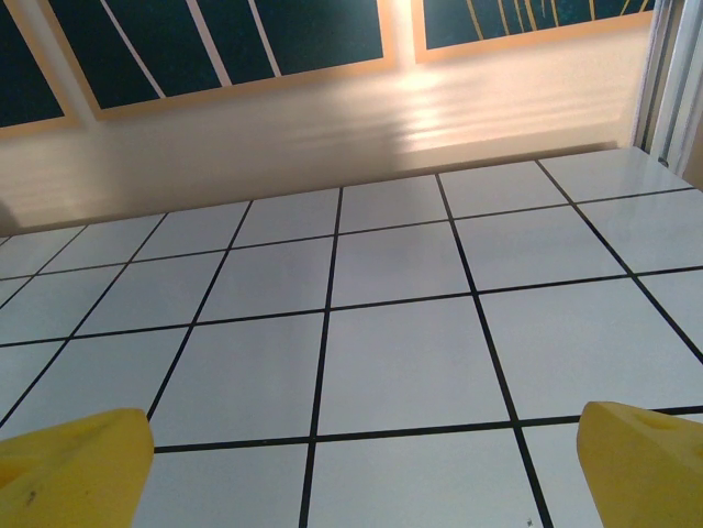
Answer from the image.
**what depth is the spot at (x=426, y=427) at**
I'd estimate 21.4 centimeters.

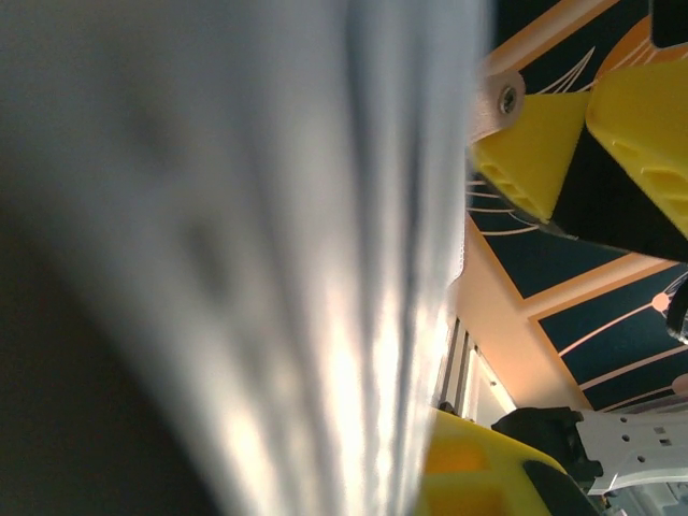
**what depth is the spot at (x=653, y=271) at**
I'd estimate 60.0 centimeters.

